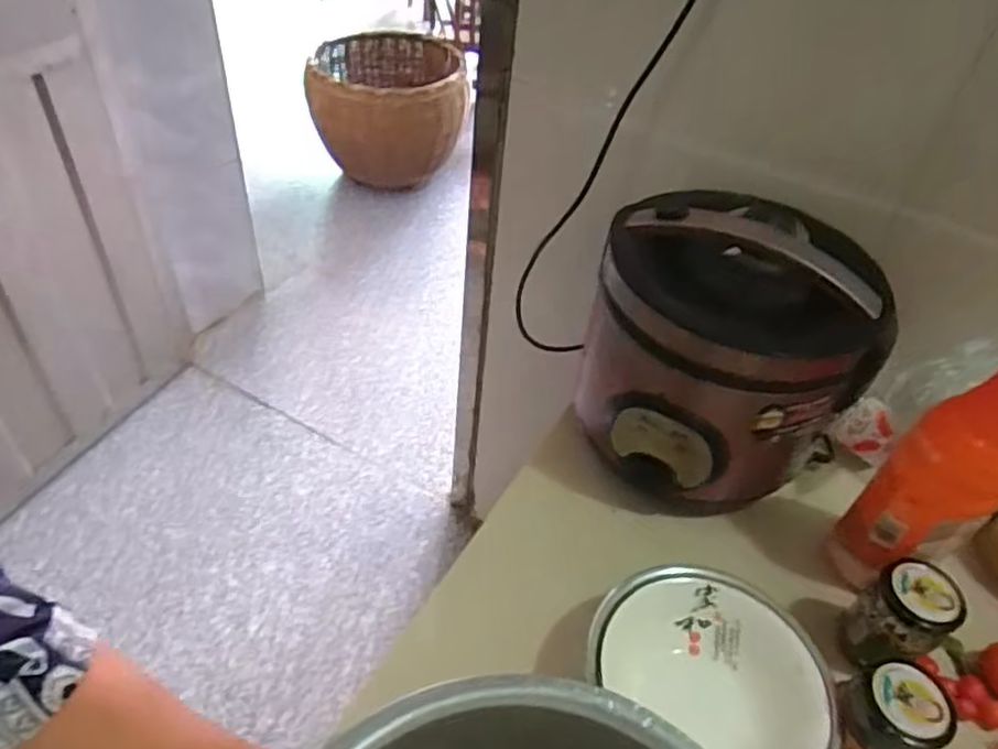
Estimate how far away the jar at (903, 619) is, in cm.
58.7
